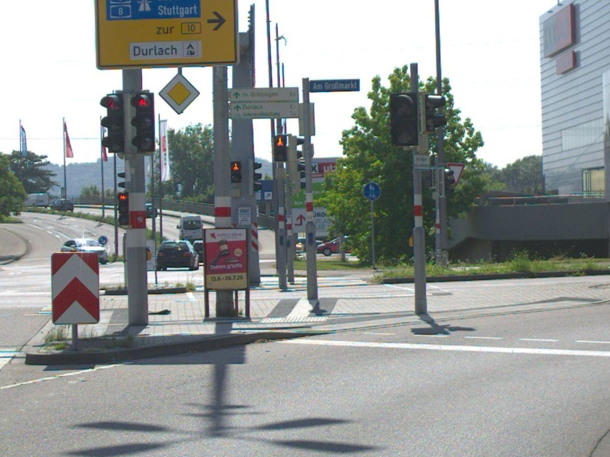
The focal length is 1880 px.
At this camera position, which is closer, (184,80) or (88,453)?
(88,453)

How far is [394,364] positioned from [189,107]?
7.26 meters

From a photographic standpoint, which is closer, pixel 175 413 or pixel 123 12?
pixel 175 413

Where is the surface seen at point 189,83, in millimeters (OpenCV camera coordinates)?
(-1575, -1962, 25605)

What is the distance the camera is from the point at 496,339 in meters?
22.3

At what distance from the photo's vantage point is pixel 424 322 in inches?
995

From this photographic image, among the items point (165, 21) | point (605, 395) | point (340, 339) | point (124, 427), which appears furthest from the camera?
point (165, 21)

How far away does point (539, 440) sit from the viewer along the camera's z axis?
13.2 meters

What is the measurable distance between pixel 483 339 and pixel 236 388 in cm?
603

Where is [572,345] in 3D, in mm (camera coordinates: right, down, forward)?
(3032, 1327, 21408)

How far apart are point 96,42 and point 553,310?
756 centimetres

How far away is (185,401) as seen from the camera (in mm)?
16066

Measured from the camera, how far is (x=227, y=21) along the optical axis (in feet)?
83.7

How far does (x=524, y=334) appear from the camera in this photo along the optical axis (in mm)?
23257

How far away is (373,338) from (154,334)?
297 cm

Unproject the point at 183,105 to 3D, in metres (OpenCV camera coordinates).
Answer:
(-1.65, -1.67, 25.58)

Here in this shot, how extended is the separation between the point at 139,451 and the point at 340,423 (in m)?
2.14

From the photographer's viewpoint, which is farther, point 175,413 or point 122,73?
point 122,73

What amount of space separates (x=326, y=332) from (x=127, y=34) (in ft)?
16.7

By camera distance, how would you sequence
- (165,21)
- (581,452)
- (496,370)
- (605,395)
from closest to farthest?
(581,452) < (605,395) < (496,370) < (165,21)

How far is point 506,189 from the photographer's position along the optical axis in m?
72.4

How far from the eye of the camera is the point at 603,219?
219ft

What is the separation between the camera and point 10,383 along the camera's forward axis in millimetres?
17770
